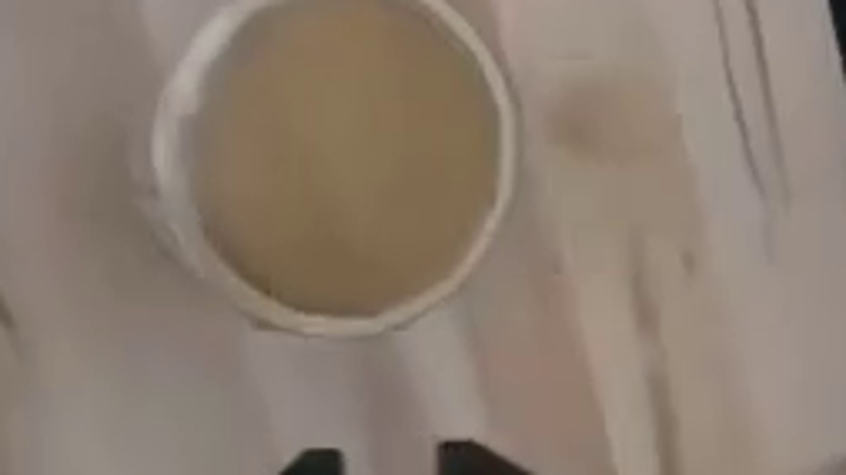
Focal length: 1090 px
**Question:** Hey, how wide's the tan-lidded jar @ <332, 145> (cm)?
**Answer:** 5.7

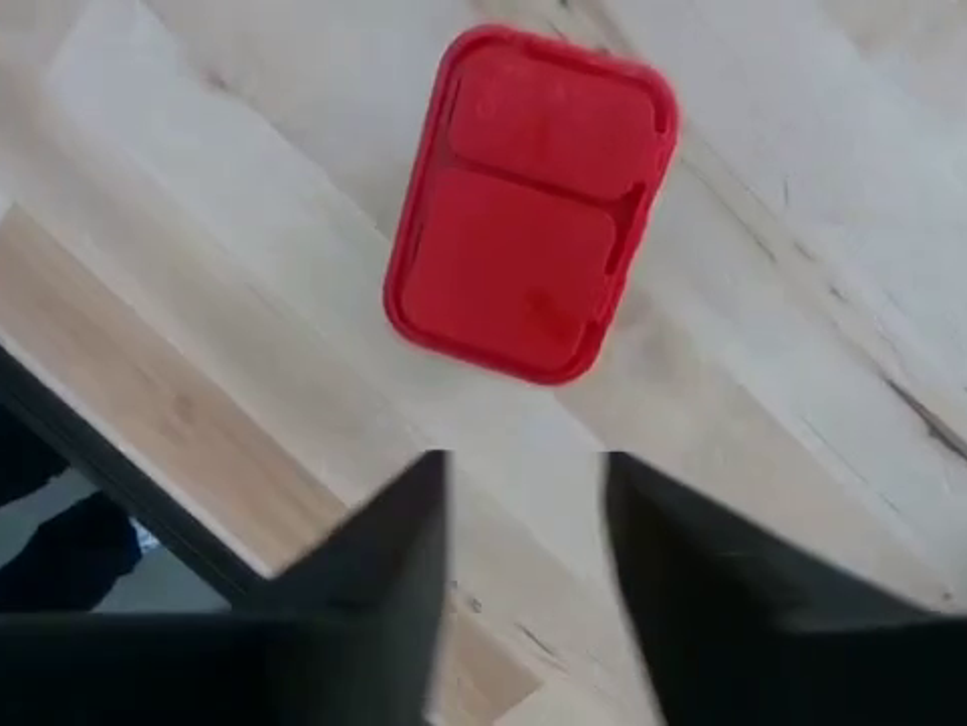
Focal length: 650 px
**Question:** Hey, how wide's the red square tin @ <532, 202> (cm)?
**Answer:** 4.8

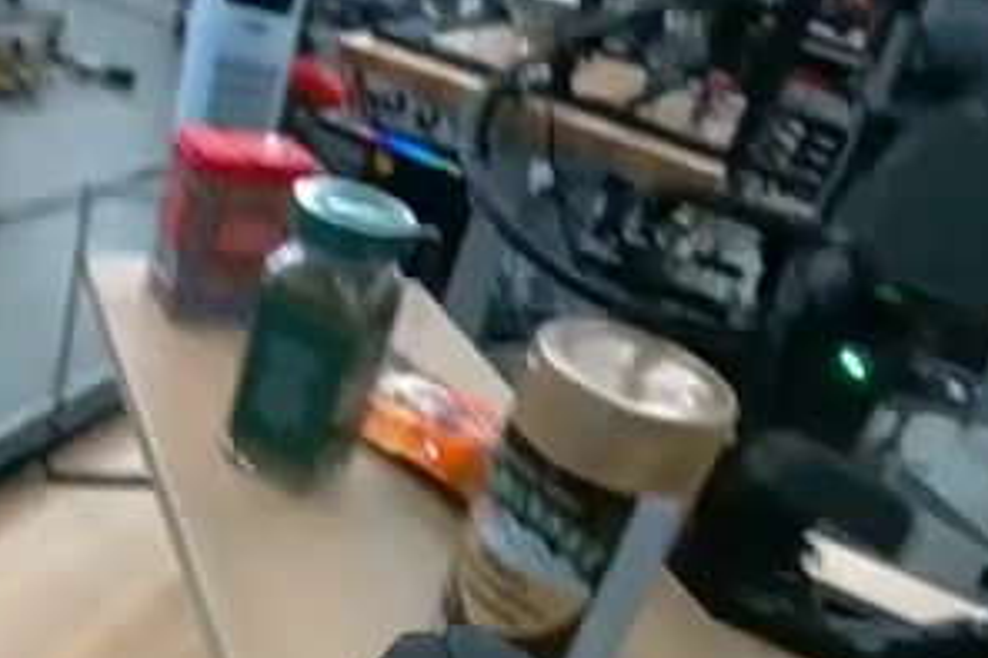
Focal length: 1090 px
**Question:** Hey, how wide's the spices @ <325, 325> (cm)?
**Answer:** 5.0

